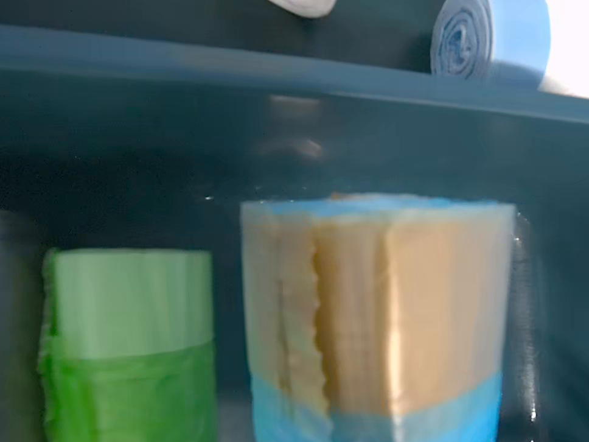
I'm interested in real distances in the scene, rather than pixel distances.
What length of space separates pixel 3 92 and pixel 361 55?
0.12m

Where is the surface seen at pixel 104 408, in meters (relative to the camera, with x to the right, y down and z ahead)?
(-0.047, 0.046, 0.111)

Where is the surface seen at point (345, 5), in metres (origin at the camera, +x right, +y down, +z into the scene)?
(0.023, -0.082, 0.180)

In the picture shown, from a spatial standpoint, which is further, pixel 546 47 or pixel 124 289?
pixel 546 47

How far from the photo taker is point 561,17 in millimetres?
154

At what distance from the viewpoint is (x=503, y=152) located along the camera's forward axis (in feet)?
0.44

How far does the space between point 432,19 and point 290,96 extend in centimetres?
12.1

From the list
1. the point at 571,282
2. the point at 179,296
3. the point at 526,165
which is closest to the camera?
the point at 179,296

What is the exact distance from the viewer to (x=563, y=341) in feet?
0.56

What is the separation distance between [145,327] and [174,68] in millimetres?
62

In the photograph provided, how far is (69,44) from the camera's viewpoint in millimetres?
91

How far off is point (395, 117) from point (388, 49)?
84 millimetres

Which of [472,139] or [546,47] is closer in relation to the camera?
[472,139]

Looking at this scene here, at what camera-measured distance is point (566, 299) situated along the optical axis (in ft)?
0.55

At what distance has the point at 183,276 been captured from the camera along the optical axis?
0.12 metres

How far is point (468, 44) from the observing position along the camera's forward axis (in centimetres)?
15.7

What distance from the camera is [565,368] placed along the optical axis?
169 millimetres
